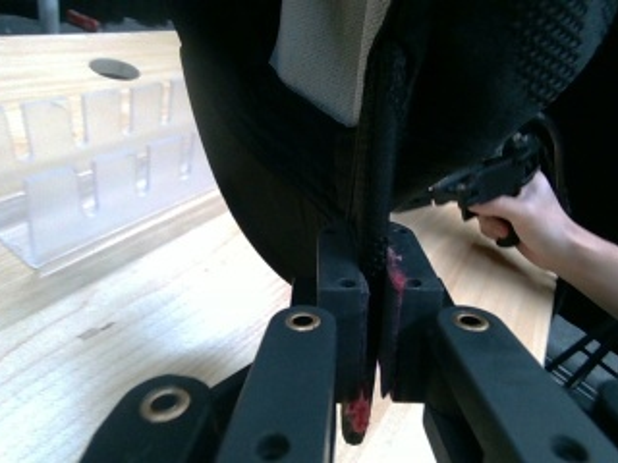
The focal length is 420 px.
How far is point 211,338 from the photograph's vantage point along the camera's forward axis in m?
0.257

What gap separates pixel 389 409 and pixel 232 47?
225 mm

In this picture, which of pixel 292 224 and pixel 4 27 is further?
pixel 4 27

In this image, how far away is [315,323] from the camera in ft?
0.234

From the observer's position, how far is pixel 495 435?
2.00 inches

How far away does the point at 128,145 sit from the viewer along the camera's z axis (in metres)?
0.340

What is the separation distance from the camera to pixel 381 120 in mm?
77

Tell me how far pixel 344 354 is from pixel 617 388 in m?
0.044

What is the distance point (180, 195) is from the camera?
12.99 inches

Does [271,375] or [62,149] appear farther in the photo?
[62,149]

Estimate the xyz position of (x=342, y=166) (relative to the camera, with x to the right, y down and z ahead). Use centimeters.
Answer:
(0.9, -1.7, 10.9)

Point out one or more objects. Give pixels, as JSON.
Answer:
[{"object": "clear plastic rack", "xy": [66, 184]}]

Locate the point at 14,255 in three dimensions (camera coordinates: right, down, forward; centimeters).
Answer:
(-17.6, 1.5, 25.5)

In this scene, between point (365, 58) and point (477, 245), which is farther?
point (477, 245)

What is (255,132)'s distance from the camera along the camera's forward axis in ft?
0.401

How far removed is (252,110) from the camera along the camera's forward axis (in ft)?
0.385

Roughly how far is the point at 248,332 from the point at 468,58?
0.229m

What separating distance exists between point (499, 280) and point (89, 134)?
37.6cm
